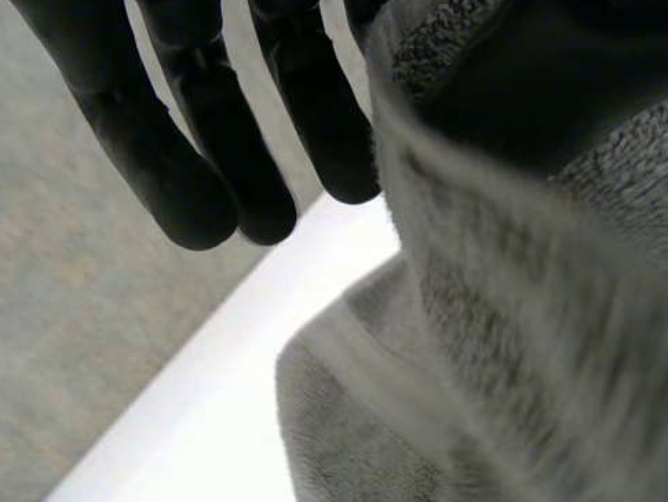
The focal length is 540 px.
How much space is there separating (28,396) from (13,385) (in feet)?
0.06

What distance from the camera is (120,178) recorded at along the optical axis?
60.9 cm

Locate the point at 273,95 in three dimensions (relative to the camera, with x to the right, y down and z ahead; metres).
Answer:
(-0.074, -0.191, 0.670)

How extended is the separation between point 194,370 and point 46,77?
0.34m

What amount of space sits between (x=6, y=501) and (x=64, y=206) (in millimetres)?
325

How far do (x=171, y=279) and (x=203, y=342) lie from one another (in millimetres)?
84

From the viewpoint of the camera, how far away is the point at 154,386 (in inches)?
24.52

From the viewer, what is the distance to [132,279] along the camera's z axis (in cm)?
62.3

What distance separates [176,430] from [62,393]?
6.67 inches

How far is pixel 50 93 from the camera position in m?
0.57

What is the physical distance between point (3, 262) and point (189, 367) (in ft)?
0.72

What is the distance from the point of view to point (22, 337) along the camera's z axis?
1.916 feet

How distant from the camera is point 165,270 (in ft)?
2.09

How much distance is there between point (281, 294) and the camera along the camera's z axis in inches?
22.44

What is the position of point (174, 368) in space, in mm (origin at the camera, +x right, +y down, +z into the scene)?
(-183, 135, 625)

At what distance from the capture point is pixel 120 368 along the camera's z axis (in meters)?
0.63

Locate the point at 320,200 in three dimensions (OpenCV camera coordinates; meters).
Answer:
(-0.017, -0.064, 0.690)

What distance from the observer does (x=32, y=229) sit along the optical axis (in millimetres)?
578
